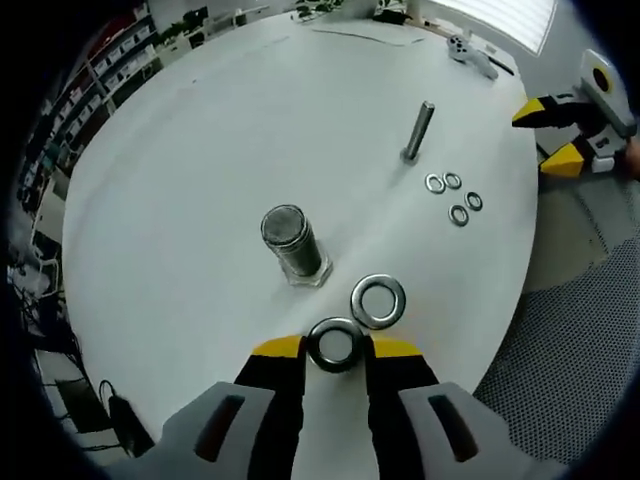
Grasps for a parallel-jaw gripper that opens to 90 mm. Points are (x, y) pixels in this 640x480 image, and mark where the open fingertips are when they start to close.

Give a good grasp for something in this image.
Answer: [[393, 118], [445, 149]]

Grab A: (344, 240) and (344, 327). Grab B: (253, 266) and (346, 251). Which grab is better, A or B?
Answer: B

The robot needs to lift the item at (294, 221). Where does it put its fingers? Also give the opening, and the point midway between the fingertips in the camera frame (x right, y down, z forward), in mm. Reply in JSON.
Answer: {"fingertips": [[264, 274], [333, 233]], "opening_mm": 41, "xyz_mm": [-17, 5, 105]}

